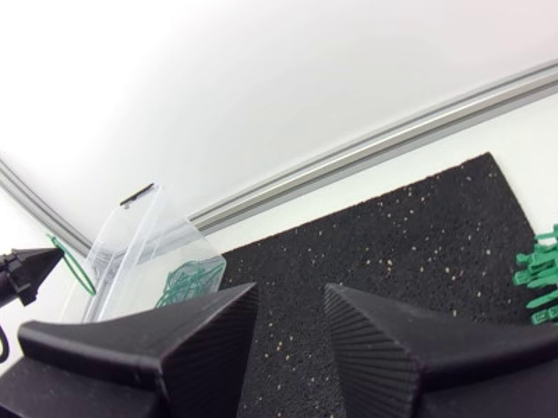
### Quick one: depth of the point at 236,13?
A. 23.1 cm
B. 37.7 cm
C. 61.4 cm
B.

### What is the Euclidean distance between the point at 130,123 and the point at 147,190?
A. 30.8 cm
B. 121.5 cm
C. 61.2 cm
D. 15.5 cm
D.

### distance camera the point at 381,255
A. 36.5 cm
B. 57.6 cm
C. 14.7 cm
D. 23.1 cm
A.

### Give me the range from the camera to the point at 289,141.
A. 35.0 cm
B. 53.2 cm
B.

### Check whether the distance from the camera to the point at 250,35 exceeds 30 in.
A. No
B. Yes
A.

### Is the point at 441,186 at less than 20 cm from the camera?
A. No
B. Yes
A.

